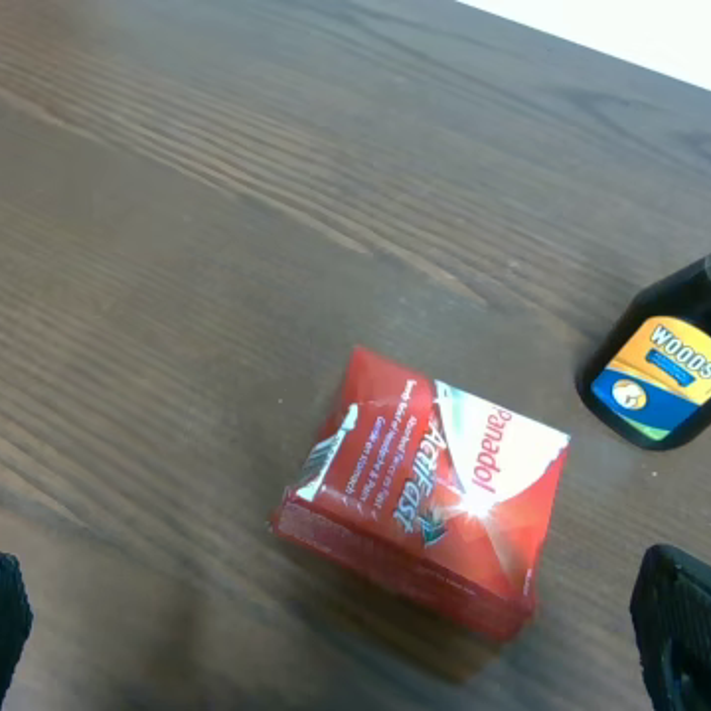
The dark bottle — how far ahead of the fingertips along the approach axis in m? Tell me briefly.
Approx. 0.138m.
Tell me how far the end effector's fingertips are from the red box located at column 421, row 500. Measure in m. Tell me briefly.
My estimate: 0.113m.
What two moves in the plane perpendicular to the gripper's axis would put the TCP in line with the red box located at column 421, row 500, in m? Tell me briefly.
The gripper should go 0.034m right and 0.058m down.
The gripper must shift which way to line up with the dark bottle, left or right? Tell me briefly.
My answer: right.
